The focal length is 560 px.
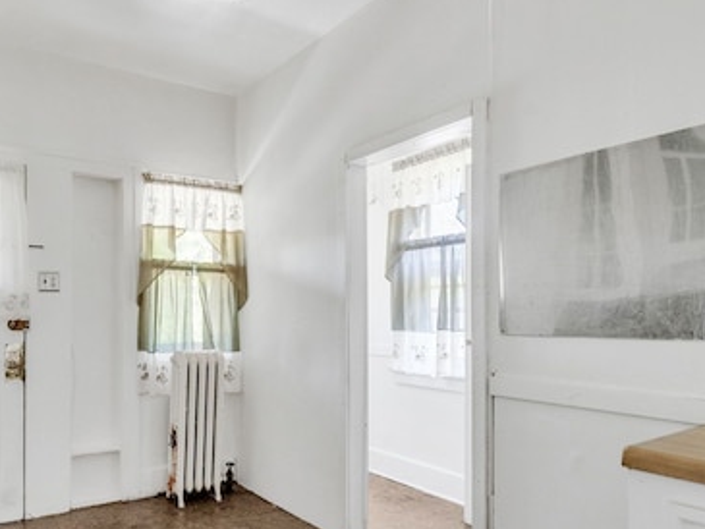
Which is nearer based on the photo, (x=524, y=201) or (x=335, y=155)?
(x=524, y=201)

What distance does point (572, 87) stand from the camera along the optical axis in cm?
209

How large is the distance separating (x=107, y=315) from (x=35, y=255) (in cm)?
57

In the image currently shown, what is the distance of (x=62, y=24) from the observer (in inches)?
119

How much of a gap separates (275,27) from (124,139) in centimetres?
122

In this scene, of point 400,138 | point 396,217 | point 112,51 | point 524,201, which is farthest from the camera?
point 396,217

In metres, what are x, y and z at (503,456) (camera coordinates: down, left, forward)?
(0.75, -0.57, 2.20)

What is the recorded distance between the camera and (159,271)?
3566mm

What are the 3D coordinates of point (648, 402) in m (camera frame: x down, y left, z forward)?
(0.42, -0.88, 1.79)

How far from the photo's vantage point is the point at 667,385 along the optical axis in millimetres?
1768

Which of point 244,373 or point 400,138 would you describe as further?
point 244,373

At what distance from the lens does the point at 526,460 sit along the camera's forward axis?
6.98ft

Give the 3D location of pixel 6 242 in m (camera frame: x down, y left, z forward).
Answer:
(-0.13, 2.00, 3.07)

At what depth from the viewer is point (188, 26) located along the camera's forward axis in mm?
3126

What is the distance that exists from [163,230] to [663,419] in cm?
294

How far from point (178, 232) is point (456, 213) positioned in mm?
1819

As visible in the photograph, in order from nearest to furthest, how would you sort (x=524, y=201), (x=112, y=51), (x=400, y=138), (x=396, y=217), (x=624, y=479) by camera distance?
(x=624, y=479) → (x=524, y=201) → (x=400, y=138) → (x=112, y=51) → (x=396, y=217)

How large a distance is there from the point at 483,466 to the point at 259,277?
2029 mm

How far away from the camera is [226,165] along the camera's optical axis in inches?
159

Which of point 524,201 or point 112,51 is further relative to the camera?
point 112,51

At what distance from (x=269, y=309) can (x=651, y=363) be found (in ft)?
7.69

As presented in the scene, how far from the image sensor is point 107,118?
355cm

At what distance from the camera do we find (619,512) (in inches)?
72.8
